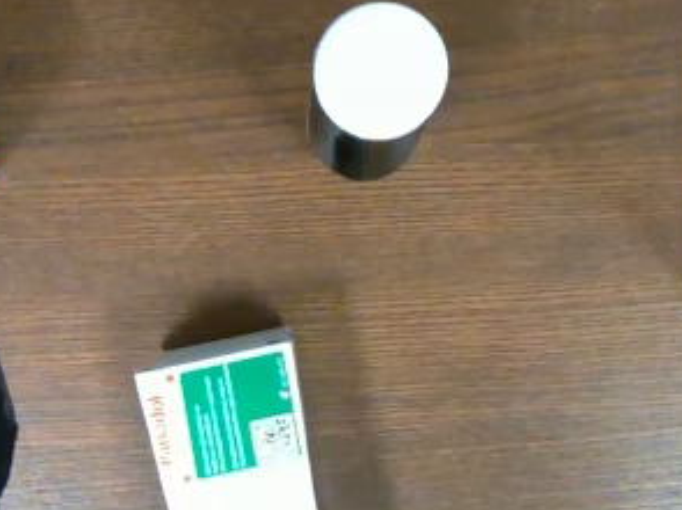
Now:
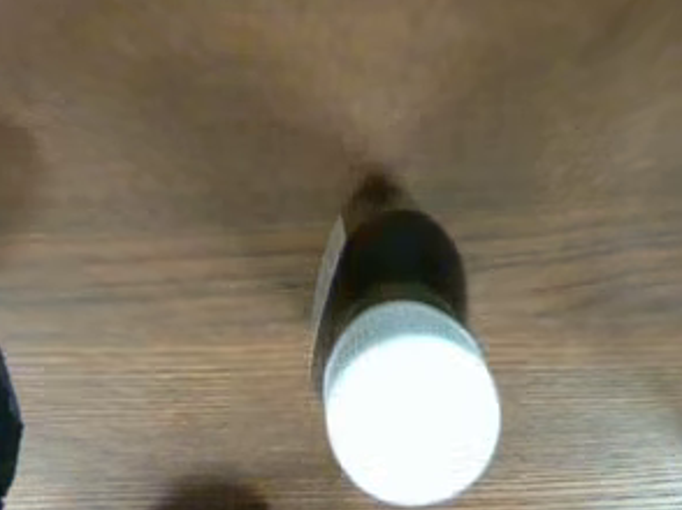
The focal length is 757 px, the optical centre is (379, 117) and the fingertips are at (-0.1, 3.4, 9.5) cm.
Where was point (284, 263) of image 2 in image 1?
[286, 100]
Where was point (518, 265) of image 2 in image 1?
[494, 97]
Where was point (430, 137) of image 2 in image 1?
out of view
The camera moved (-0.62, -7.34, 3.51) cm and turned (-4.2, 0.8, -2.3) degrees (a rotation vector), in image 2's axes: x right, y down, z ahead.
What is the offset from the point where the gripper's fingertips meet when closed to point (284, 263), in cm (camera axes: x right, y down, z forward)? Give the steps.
In image 1: (286, 100)
Lens distortion: small
Without the rotation = (286, 100) rotated by (4.2, -0.8, 2.3) degrees = (277, 40)
Disparity in y = 40 − 263 = -223 px
Pixels from centre = 40 − 117 = -77 px
Depth = (focal length × move down − pixels from centre × move ahead) / disparity = (757 × (-7.34) − (-77) × 3.51) / (-223) = (-5556.38 − (-270.27)) / (-223) = -5286.11 / (-223) = 23.7 cm
Right of the camera = (x − centre x) × depth / focal length = (284 − 379) × 23.7 / 757 = -3.0 cm
Down from the camera = (y − centre y) × depth / focal length = (263 − 117) × 23.7 / 757 = 4.6 cm
From the fingertips = (right, down, depth) − fingertips = (-3.0, 4.6, 23.7) − (-0.1, 3.4, 9.5) = (-2.9, 1.2, 14.2) cm
Between the fingers? no
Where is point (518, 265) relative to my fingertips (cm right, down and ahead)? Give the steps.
In image 1: (494, 97)
Lens distortion: small
Without the rotation = (494, 97) rotated by (4.2, -0.8, 2.3) degrees = (486, 46)
Disparity in y = 46 − 265 = -219 px
Pixels from centre = 46 − 117 = -71 px
Depth = (focal length × move down − pixels from centre × move ahead) / disparity = (757 × (-7.34) − (-71) × 3.51) / (-219) = (-5556.38 − (-249.21)) / (-219) = -5307.17 / (-219) = 24.2 cm
Right of the camera = (x − centre x) × depth / focal length = (518 − 379) × 24.2 / 757 = 4.4 cm
Down from the camera = (y − centre y) × depth / focal length = (265 − 117) × 24.2 / 757 = 4.7 cm
From the fingertips = (right, down, depth) − fingertips = (4.4, 4.7, 24.2) − (-0.1, 3.4, 9.5) = (4.5, 1.3, 14.7) cm
Between the fingers? no
